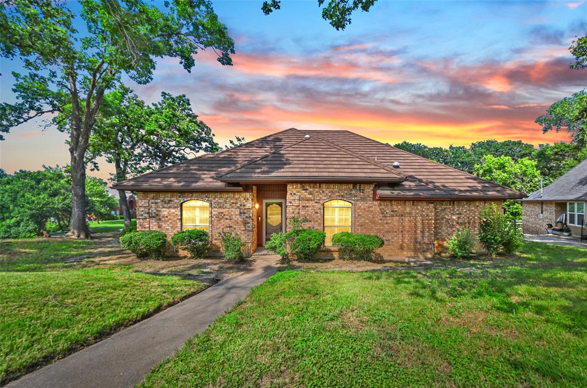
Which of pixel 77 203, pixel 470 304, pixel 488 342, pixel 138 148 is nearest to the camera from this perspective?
pixel 488 342

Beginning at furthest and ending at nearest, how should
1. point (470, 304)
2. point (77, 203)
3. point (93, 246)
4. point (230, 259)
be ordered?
point (77, 203), point (93, 246), point (230, 259), point (470, 304)

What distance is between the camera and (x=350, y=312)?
4152mm

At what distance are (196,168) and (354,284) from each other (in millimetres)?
8666

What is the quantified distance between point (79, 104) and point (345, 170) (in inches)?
804

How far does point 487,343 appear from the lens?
10.4 feet

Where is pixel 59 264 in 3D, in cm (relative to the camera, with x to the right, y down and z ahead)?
(-878, 265, 812)

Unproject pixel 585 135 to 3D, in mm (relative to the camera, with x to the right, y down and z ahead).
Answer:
(17184, -3440, 12711)

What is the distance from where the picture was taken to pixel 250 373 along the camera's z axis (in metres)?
2.70

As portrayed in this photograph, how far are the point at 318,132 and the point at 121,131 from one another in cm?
1784

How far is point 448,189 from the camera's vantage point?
31.8 ft

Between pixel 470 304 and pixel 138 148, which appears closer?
pixel 470 304

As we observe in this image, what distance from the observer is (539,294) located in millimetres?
4574

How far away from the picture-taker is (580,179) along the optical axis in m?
16.6

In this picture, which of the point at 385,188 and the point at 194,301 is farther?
the point at 385,188

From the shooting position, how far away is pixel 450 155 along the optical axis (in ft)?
147

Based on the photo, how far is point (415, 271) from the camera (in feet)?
22.6

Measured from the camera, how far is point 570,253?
31.8ft

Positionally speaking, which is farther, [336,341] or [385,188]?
[385,188]

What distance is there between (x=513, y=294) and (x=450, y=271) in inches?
82.6

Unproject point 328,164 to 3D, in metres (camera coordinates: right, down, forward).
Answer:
(1.55, -1.33, 9.65)

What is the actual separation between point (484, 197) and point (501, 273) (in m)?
4.27

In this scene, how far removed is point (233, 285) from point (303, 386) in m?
4.02
